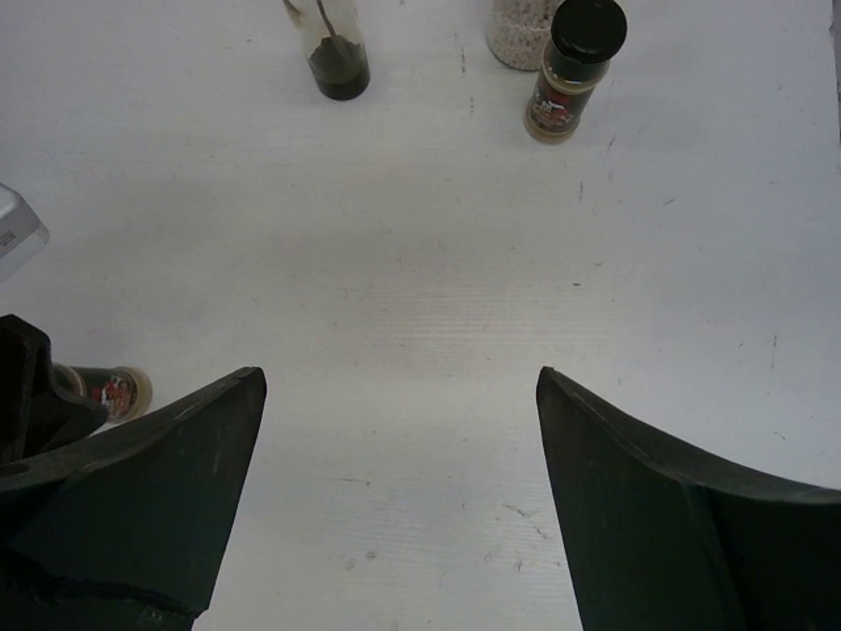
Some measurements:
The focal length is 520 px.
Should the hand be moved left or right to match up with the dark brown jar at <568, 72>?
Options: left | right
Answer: right
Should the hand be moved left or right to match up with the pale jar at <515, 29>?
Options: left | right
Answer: right
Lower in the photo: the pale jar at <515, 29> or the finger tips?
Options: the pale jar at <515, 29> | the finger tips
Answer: the finger tips
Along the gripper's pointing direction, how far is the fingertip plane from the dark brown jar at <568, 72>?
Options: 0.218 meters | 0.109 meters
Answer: 0.218 meters
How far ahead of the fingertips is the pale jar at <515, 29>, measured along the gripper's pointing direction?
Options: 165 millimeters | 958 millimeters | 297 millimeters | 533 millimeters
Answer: 297 millimeters
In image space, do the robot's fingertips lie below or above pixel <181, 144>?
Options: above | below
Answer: below
